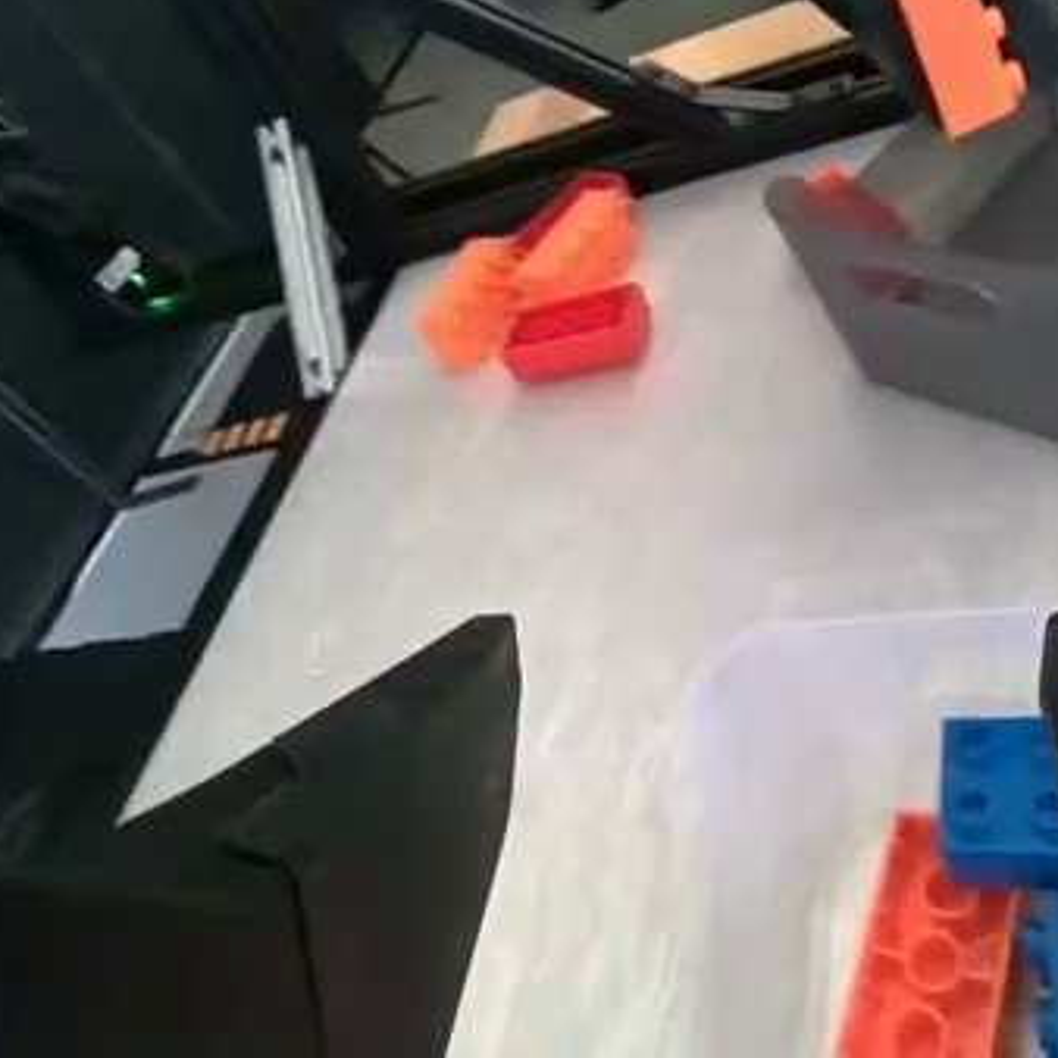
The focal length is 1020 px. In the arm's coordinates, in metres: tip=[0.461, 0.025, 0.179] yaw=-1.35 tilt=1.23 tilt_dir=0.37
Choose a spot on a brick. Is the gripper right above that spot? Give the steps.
Brick: pixel (953, 42)
Spot straight below the gripper: below the picture
Gap right in the picture ≈ 0.057 m
Gap up in the picture ≈ 0.221 m
Picture right, in the arm's axes = (cos(yaw), sin(yaw)) = (cos(-1.35), sin(-1.35)) = (0.219, -0.976)
Picture up, in the arm's axes = (-sin(yaw), cos(yaw)) = (0.976, 0.219)
Move = gap right · picture right + gap up · picture up = 0.057 · (0.219, -0.976) + 0.221 · (0.976, 0.219) = (0.228, -0.007) m
Goal = tip + move = (0.461, 0.025) + (0.228, -0.007) = (0.689, 0.018) m
Distance to move = √(0.228² + (-0.007)²) = 0.228 m
Lined up (within 0.02 m)? 0.228 ≥ 0.02, so no
